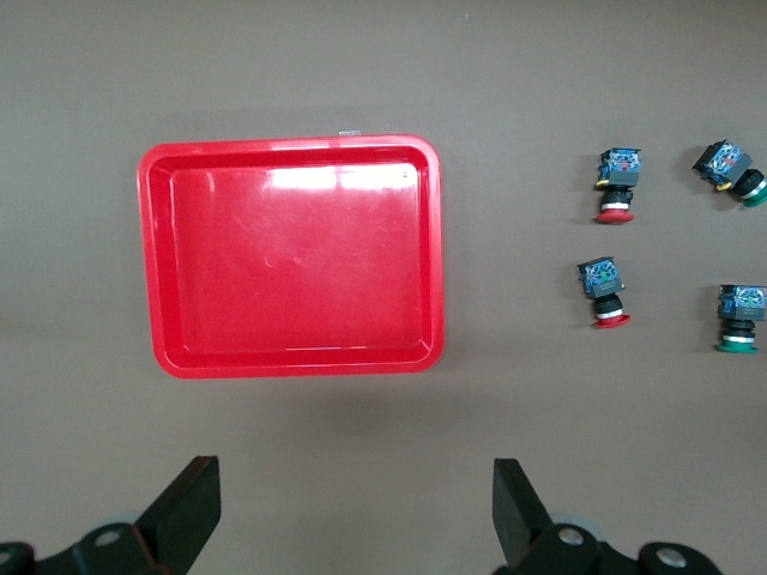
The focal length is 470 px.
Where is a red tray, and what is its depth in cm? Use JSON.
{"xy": [295, 258], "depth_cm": 54.2}
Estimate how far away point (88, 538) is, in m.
0.103
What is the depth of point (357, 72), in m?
0.518
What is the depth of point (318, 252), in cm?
54.1
